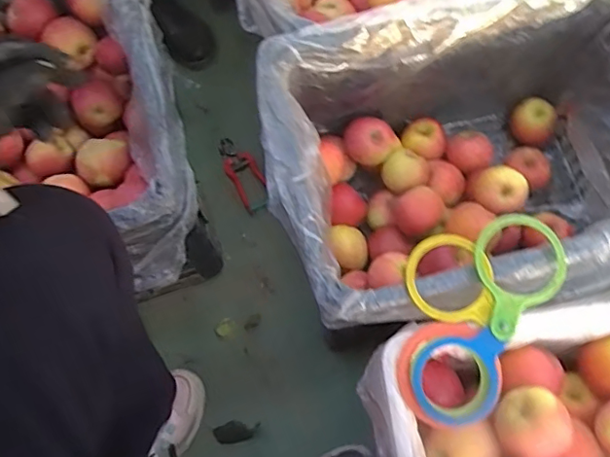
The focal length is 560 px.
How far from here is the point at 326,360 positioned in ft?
2.710

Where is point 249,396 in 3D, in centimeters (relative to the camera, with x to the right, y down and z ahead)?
(-8.0, 24.4, 82.1)

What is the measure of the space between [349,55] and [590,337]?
0.443m

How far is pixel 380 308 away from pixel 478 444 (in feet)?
0.587

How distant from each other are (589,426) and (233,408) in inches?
18.64

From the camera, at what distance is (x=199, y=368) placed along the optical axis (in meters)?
0.851

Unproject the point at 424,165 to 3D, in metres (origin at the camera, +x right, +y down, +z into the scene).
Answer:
(0.178, -0.093, 0.820)

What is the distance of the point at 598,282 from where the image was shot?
1.942ft

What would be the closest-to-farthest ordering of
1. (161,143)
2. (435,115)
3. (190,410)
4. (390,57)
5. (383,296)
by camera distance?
1. (383,296)
2. (161,143)
3. (390,57)
4. (190,410)
5. (435,115)

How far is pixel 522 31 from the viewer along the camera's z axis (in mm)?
742

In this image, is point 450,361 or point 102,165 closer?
point 450,361

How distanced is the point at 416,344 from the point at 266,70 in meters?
0.363

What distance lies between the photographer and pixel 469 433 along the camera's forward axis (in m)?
0.588

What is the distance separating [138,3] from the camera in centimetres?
71.4

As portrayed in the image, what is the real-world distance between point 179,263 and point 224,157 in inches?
12.04

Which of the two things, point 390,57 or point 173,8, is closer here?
point 390,57

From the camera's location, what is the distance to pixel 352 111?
0.814m

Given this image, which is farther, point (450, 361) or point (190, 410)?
point (190, 410)

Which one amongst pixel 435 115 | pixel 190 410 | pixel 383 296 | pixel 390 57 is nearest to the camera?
pixel 383 296

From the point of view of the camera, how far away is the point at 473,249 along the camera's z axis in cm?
58.3

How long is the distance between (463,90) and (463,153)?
0.312 feet

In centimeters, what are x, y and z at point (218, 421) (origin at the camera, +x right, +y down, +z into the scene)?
(-12.4, 27.8, 81.4)

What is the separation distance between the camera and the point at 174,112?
70.2cm
